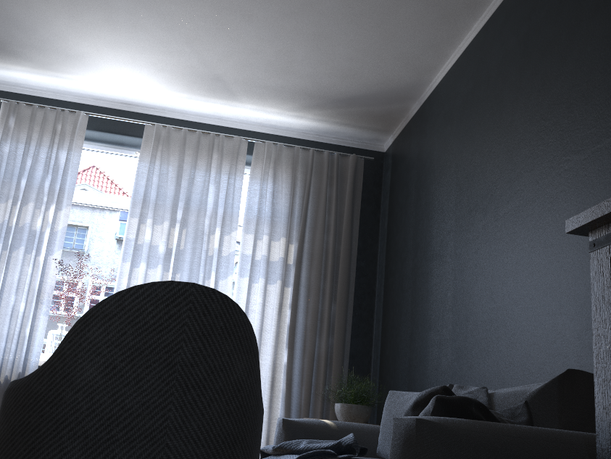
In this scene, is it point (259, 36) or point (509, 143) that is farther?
point (259, 36)

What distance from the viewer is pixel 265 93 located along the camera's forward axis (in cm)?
499

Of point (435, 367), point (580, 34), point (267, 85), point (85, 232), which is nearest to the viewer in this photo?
point (580, 34)

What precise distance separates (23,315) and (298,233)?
7.02 ft

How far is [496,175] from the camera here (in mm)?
3418

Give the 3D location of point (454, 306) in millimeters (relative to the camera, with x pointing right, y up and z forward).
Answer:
(854, -443, 3715)

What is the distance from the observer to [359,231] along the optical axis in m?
5.44

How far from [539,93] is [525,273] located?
0.86 metres

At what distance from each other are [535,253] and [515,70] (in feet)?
3.42

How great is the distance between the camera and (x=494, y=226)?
335cm

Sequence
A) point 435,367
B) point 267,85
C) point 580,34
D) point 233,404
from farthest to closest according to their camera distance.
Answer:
point 267,85, point 435,367, point 580,34, point 233,404

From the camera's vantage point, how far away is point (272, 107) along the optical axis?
17.1 feet

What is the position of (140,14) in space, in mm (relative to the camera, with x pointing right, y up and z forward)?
(-1067, 1389, 4154)

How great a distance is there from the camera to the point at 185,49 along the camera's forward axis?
4504 millimetres

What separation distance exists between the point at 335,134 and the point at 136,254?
1984mm

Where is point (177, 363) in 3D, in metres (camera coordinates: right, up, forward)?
(-0.27, -0.29, 1.36)

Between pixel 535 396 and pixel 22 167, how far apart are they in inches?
162

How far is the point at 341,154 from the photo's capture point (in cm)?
540

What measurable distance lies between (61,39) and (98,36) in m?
0.30

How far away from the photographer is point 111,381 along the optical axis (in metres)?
1.32

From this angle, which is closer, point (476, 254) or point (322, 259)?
point (476, 254)

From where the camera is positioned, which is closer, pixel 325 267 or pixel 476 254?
pixel 476 254

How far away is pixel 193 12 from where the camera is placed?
409 centimetres
